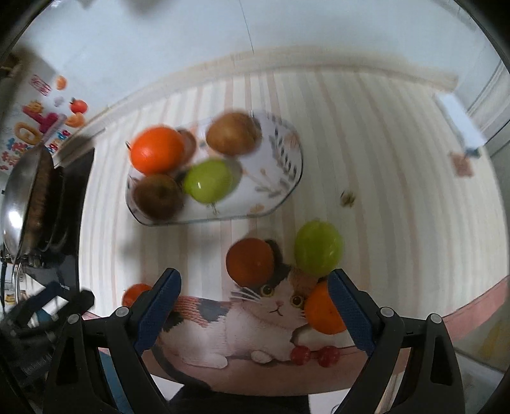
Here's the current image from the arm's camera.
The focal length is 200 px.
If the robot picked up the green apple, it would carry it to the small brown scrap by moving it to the right in the frame.
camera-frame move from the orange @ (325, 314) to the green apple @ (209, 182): 5 in left, 5 in up and 2 in forward
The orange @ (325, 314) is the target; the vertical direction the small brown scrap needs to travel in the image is down.
